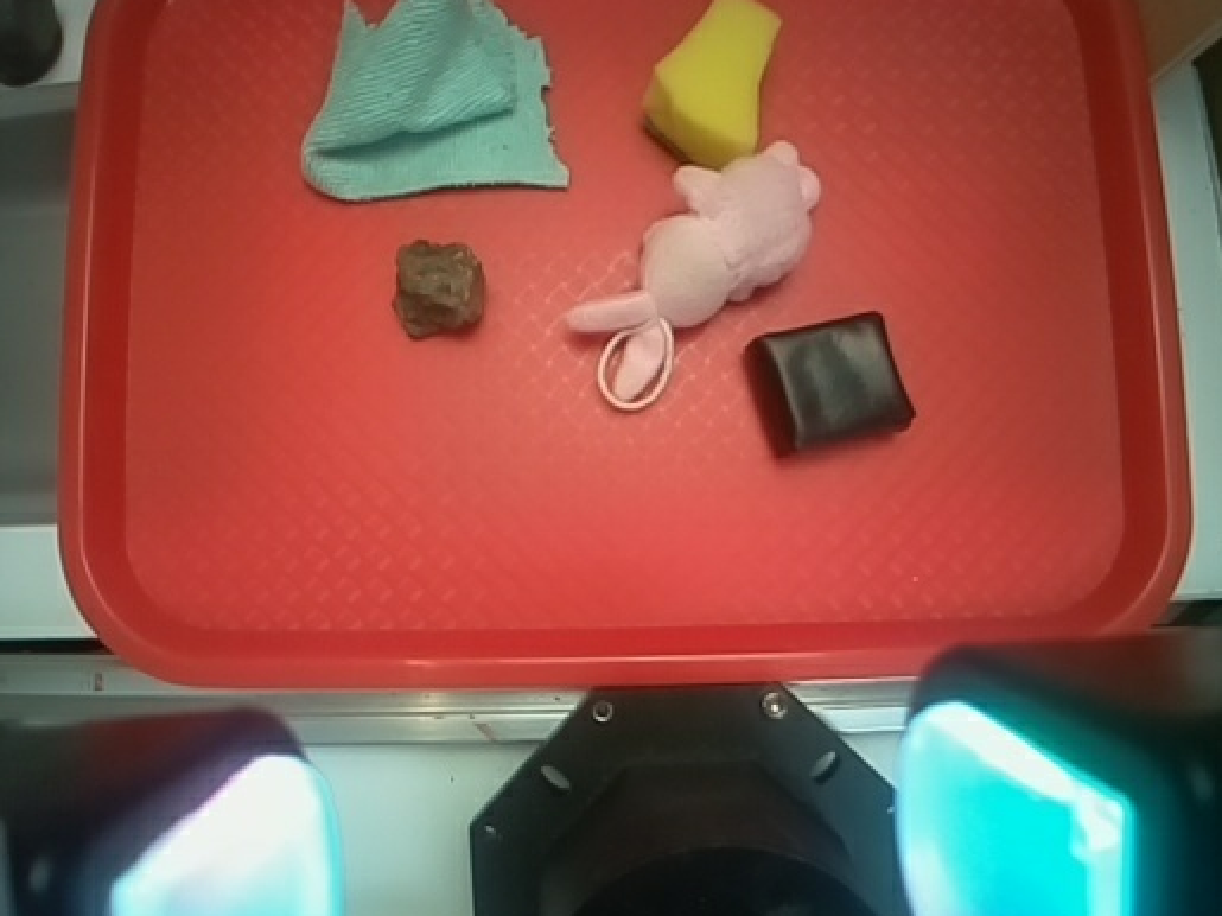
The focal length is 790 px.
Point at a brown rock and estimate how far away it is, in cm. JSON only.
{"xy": [440, 288], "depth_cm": 26.7}
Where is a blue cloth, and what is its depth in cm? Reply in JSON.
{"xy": [433, 100], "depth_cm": 27.7}
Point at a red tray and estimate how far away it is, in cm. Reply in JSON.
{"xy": [615, 596], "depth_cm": 28.3}
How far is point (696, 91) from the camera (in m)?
0.263
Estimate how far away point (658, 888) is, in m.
0.195
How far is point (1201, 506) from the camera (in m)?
0.290
